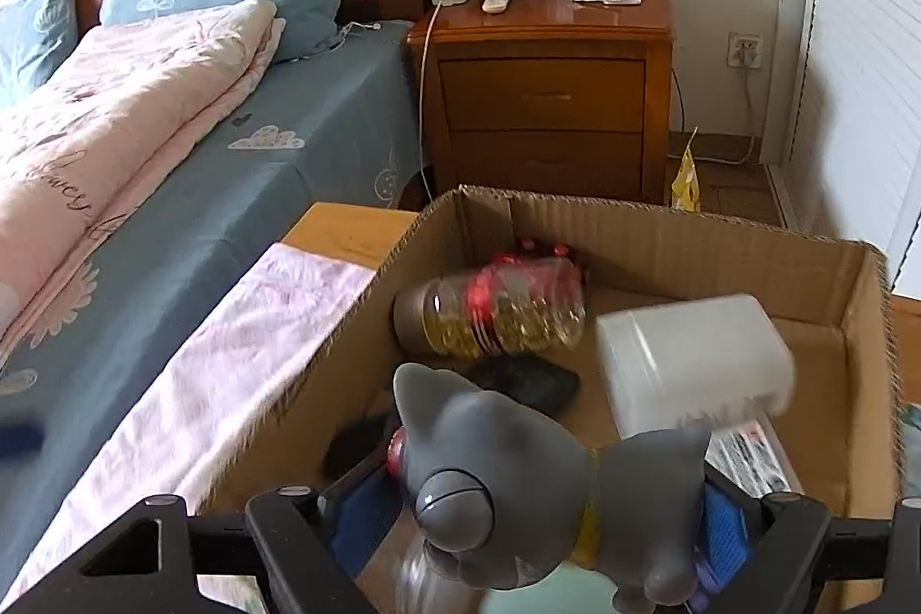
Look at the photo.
true distance the pill bottle at (493, 310) to the grey cat figurine at (555, 499) (m):
0.183
the pill bottle overall length (m):
0.100
width of the pill bottle (m):
0.044
the grey cat figurine/the cardboard box closer to camera:
grey cat figurine
Euclidean distance the white plastic container at (694, 368) to the cardboard box at (867, 351) (m):
0.095
